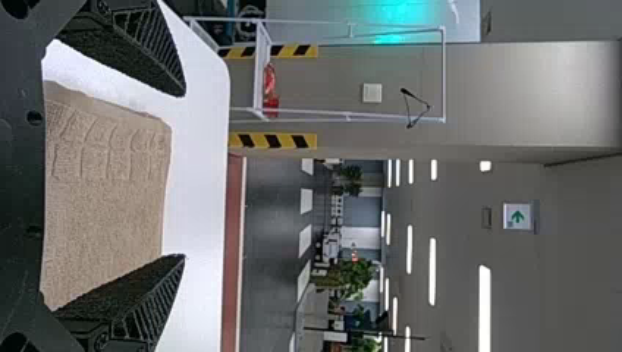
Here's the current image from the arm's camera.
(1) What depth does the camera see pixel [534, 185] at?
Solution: 285.6cm
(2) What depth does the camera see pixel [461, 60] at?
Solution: 205.0cm
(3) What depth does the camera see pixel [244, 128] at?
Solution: 219.0cm
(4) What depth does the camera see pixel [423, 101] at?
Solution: 192.7cm
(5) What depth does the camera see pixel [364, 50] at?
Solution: 213.5cm
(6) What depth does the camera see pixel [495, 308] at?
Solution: 353.0cm
